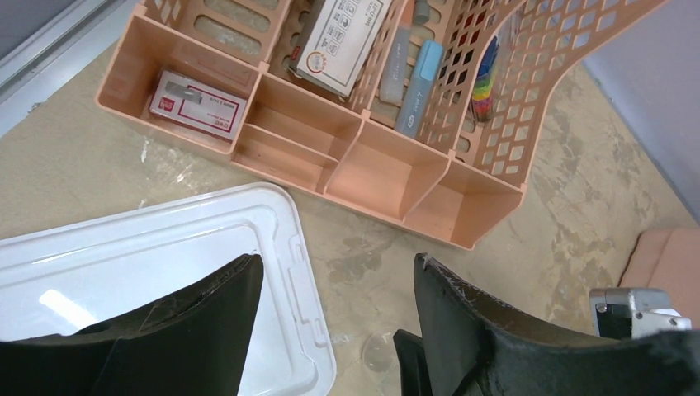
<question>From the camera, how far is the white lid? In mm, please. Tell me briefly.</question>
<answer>Around 284 millimeters.</answer>
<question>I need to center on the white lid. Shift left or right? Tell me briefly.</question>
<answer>The white lid? left.</answer>
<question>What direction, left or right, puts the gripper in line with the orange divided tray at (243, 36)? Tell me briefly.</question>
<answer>left</answer>
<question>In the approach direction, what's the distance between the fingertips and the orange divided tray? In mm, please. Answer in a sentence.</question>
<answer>The orange divided tray is 244 millimeters ahead.</answer>
